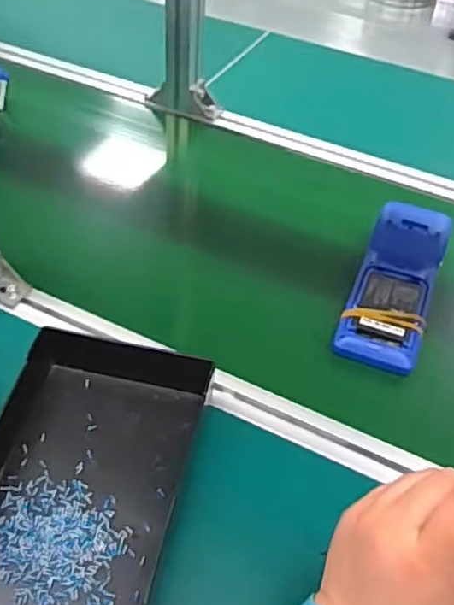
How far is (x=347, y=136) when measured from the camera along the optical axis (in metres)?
1.171

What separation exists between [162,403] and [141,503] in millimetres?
103

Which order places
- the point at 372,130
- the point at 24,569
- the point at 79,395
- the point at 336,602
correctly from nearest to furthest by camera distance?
the point at 336,602 < the point at 24,569 < the point at 79,395 < the point at 372,130

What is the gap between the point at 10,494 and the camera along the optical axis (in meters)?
0.489

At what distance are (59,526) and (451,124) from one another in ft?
3.226

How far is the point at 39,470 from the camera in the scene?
0.507 metres

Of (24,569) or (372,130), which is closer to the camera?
(24,569)

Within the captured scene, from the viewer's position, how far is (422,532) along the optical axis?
0.317 metres

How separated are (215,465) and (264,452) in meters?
0.046

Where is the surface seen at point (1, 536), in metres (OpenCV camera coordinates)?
(-0.173, 0.179, 0.463)

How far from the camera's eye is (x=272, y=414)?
1.891 ft

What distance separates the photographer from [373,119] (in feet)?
3.800

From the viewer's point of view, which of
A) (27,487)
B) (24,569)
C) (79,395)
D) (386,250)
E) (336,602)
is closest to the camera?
(336,602)

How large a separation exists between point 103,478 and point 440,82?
0.934 m

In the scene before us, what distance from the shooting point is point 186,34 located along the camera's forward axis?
883mm

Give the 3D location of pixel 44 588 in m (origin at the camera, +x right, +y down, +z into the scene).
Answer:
(-0.133, 0.208, 0.438)

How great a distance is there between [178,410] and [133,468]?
7.1 cm

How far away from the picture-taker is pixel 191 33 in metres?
0.885

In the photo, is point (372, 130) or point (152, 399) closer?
point (152, 399)

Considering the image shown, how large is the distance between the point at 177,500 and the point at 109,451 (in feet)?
0.242

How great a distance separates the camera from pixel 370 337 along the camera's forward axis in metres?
0.644

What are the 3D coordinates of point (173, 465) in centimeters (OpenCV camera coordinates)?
(-4.6, 13.8, 52.2)

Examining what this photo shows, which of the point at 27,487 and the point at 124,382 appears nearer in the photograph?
the point at 27,487
